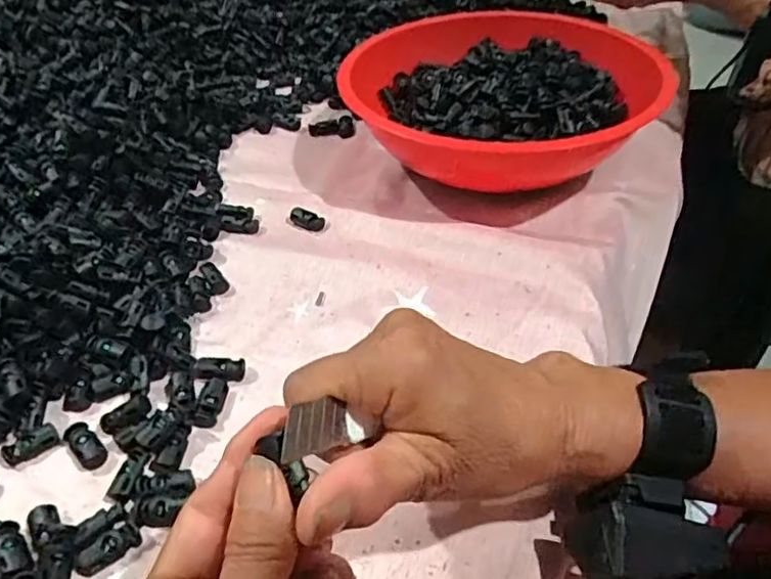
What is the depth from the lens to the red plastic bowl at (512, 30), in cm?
52.6
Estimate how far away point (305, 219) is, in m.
0.48
